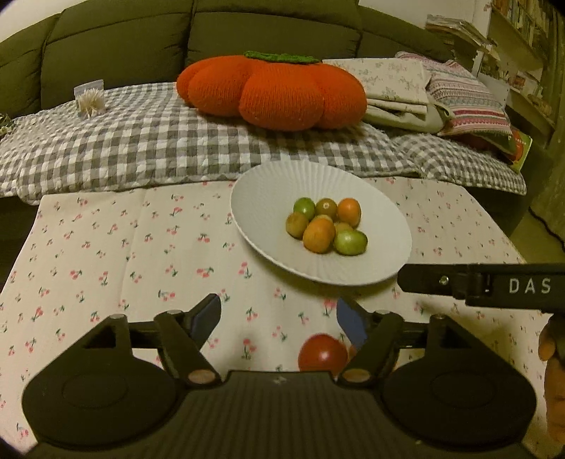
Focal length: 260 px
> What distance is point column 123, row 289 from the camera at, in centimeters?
22.4 cm
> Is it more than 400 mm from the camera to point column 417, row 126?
yes
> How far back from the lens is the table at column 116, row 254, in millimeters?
253 mm
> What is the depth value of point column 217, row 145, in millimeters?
363 mm
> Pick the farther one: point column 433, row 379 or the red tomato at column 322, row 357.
the red tomato at column 322, row 357
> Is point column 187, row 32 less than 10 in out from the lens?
no
